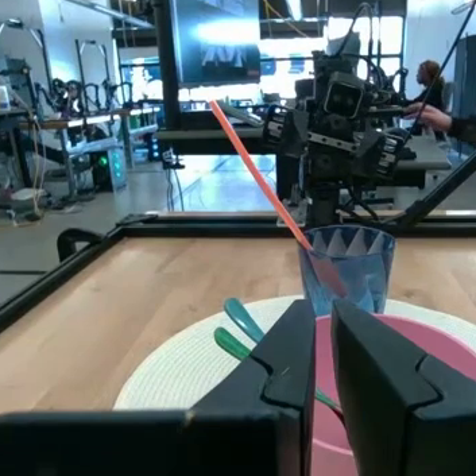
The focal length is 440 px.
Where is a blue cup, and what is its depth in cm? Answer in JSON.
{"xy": [347, 239], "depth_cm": 43.1}
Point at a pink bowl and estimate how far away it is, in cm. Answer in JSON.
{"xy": [332, 451], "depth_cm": 21.3}
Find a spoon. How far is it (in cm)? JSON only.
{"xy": [227, 341], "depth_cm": 27.8}
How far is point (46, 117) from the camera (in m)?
4.68
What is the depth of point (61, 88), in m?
4.80
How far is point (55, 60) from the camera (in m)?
5.04
